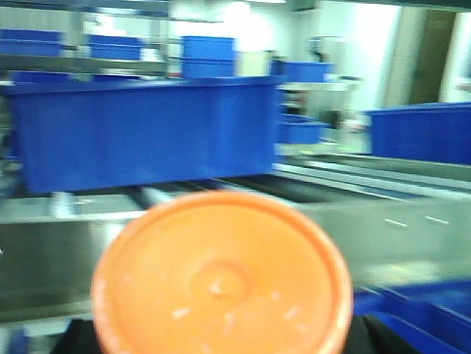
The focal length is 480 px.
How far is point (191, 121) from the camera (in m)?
0.82
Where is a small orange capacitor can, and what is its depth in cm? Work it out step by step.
Pixel: (221, 293)
Edges: (95, 329), (348, 329)
Apparent size = 348 - 95 = 253 px
True size ≈ 4.3 cm
Depth = focal length * true size / apparent size = 480 * 4.3 / 253 = 8.2 cm
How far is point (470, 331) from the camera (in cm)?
104.1
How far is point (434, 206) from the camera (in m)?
0.57
